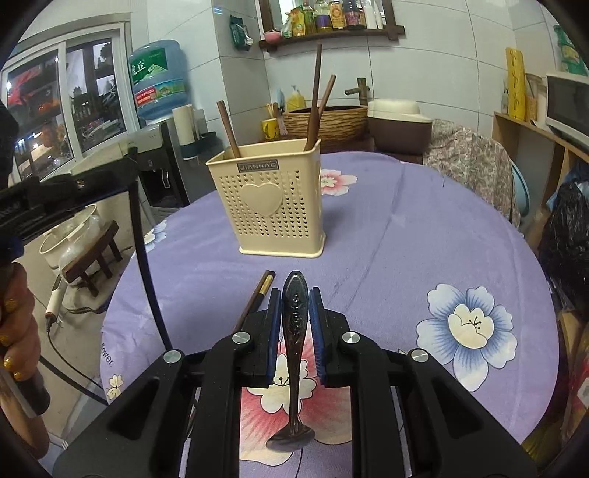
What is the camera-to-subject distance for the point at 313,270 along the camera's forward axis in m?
0.306

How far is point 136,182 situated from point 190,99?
1.104m

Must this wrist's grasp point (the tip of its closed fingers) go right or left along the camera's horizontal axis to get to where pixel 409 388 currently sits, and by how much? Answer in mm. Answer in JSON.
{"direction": "right", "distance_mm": 37}

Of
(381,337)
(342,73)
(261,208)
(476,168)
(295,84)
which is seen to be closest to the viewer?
(381,337)

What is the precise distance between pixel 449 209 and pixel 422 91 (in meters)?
0.892

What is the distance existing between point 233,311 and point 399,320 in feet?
0.646

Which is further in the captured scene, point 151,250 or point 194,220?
point 194,220

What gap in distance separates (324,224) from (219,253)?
0.184 metres

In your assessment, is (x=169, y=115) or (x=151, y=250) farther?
(x=169, y=115)

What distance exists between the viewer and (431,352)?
0.586 ft

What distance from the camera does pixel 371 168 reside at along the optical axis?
555 millimetres

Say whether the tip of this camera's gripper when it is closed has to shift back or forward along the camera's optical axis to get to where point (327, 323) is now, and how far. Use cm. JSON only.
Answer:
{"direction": "back", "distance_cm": 4.0}

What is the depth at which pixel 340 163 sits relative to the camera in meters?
0.596

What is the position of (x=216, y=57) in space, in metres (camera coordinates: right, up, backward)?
(-0.344, 0.795, -0.723)

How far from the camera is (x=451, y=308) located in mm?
212

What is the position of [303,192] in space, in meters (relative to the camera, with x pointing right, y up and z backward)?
(0.010, 0.053, -0.264)

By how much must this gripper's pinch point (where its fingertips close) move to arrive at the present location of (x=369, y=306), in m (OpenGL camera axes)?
(0.086, -0.043, -0.114)

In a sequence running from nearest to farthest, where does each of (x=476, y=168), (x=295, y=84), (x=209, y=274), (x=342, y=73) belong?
(x=209, y=274), (x=476, y=168), (x=342, y=73), (x=295, y=84)

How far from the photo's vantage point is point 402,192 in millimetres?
436

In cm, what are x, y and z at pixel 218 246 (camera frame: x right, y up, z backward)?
(-13.1, -1.6, -37.7)

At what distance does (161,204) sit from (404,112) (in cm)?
113.3

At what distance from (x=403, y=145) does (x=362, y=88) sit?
18.53 inches

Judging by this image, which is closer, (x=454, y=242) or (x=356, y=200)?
(x=454, y=242)

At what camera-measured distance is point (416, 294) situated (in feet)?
0.791

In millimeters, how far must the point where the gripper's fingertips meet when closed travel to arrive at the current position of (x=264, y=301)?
156

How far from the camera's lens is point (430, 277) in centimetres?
25.6

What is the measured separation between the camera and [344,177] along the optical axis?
1.744 feet
